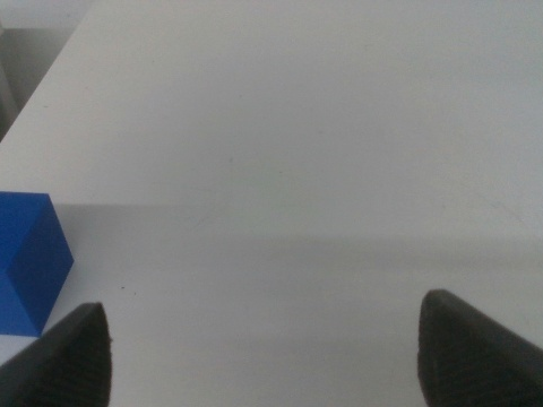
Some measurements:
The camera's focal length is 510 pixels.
1. depth of the spot at (x=489, y=46)
18.6 inches
2. Of the spot at (x=405, y=52) and the spot at (x=302, y=159), which lies nearer to the camera?
The spot at (x=302, y=159)
3. What depth would a depth sensor at the camera report for the spot at (x=432, y=22)?
20.4 inches
4. Depth of the spot at (x=318, y=204) from the viewer?
12.1 inches
5. Give me the range from the camera to the spot at (x=440, y=181).
12.7 inches
6. Depth estimate for the spot at (x=32, y=292), please.
8.9 inches
7. Please compute the straight-line distance between the spot at (x=432, y=22) and the spot at (x=302, y=159).
10.7 inches
